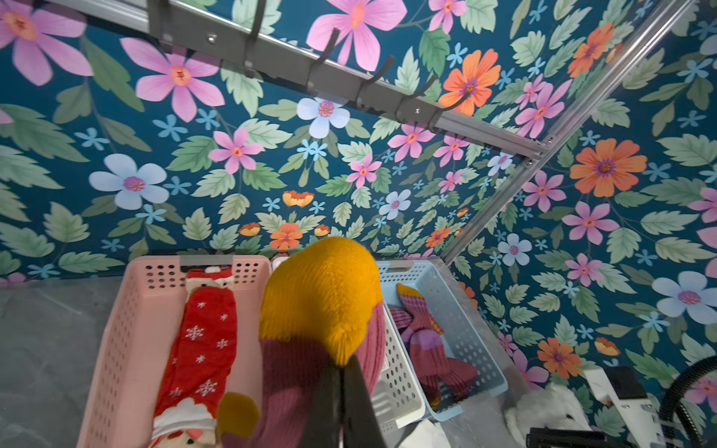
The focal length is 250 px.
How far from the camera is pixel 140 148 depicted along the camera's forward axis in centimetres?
33.3

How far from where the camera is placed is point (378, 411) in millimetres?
446

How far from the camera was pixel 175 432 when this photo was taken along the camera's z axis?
31.0 cm

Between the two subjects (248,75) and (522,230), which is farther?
(522,230)

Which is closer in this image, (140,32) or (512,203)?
(140,32)

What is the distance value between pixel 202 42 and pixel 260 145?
0.498 ft

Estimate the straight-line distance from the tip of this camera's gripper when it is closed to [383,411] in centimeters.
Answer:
44.7

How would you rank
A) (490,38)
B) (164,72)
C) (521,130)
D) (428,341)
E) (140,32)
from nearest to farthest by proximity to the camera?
(140,32), (164,72), (490,38), (428,341), (521,130)

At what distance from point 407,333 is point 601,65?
0.68 metres

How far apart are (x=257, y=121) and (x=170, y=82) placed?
0.11 m

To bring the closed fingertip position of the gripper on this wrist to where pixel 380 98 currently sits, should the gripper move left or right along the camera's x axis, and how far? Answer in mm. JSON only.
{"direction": "right", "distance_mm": 48}

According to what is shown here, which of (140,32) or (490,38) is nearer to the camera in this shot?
(140,32)

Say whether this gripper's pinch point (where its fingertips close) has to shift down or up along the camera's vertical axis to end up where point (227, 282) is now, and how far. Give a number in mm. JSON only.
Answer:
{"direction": "down", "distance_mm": 48}

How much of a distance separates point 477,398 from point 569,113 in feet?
2.07

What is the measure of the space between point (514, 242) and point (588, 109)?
0.34 meters

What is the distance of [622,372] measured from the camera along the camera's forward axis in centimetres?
29.1

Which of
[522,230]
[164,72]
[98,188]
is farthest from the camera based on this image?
[522,230]

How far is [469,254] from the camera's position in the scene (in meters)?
0.85

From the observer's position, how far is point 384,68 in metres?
0.31

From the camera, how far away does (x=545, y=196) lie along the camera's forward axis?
66.6cm

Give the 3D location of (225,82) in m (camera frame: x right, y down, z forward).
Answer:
(-0.153, -0.170, 0.318)

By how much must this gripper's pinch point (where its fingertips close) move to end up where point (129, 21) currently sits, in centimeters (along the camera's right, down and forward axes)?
(-20.0, -22.7, 13.5)

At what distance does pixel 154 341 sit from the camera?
0.39 m

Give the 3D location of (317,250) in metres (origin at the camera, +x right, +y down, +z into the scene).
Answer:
(-0.012, 0.010, 0.103)

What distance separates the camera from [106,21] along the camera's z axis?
0.25 m

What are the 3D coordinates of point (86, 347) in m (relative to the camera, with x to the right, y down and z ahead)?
(-0.370, 0.162, 0.355)
